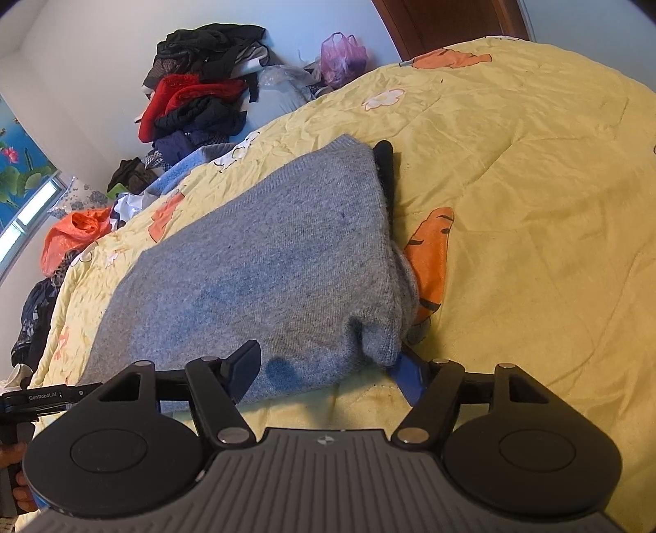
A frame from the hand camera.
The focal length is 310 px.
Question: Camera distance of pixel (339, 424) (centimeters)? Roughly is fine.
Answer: 14 cm

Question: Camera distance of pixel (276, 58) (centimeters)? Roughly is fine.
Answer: 171 cm

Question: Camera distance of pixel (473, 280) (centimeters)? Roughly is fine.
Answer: 15 cm

